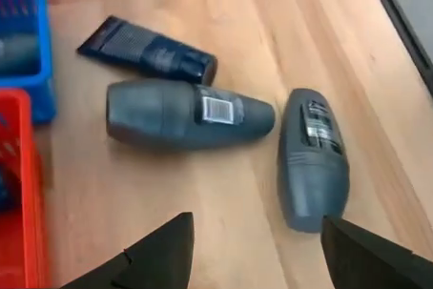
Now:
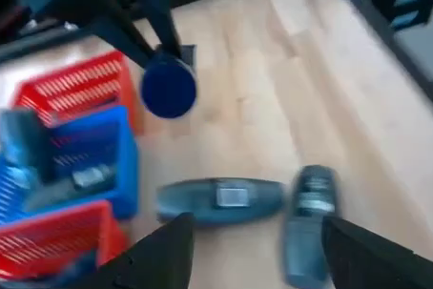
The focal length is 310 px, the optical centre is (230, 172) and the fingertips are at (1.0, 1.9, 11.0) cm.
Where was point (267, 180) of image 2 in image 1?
[251, 97]
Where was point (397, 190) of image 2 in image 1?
[380, 130]
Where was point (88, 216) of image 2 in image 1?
out of view
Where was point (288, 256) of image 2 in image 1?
[293, 192]
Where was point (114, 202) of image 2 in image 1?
[33, 95]
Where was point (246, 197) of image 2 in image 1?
[232, 114]
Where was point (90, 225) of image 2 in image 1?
out of view
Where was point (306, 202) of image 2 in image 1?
[313, 130]
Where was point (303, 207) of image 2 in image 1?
[312, 135]
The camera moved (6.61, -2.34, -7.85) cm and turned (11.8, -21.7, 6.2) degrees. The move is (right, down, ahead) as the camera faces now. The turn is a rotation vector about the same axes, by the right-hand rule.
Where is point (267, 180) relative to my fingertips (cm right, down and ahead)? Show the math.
Same point in image 1: (251, 97)
Lens distortion: small
Corrected for the turn = (251, 97) rotated by (-11.8, 21.7, -6.2) degrees = (370, 150)
Parallax in x = 370 - 267 = 103 px
Pixels from centre = 370 - 230 = 140 px
Depth = (focal length × move right - pixels from centre × move ahead) / parallax = (310 × 6.61 - 140 × (-7.85)) / 103 = (2049.1 - (-1099)) / 103 = 3148.1 / 103 = 30.6 cm
Right of the camera = (x - centre x) × depth / focal length = (267 - 230) × 30.6 / 310 = 3.7 cm
Down from the camera = (y - centre y) × depth / focal length = (180 - 172) × 30.6 / 310 = 0.8 cm
From the fingertips = (right, down, depth) - fingertips = (3.7, 0.8, 30.6) - (1.0, 1.9, 11.0) = (2.7, -1.1, 19.6) cm
Between the fingers? no
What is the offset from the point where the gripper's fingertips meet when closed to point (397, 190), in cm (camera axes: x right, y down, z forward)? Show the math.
Same point in image 1: (380, 130)
Lens distortion: small
Corrected for the turn = (380, 130) rotated by (-11.8, 21.7, -6.2) degrees = (560, 163)
Parallax in x = 560 - 397 = 163 px
Pixels from centre = 560 - 230 = 330 px
Depth = (focal length × move right - pixels from centre × move ahead) / parallax = (310 × 6.61 - 330 × (-7.85)) / 163 = (2049.1 - (-2590.5)) / 163 = 4639.6 / 163 = 28.5 cm
Right of the camera = (x - centre x) × depth / focal length = (397 - 230) × 28.5 / 310 = 15.4 cm
Down from the camera = (y - centre y) × depth / focal length = (190 - 172) × 28.5 / 310 = 1.7 cm
From the fingertips = (right, down, depth) - fingertips = (15.4, 1.7, 28.5) - (1.0, 1.9, 11.0) = (14.4, -0.2, 17.5) cm
Between the fingers? no
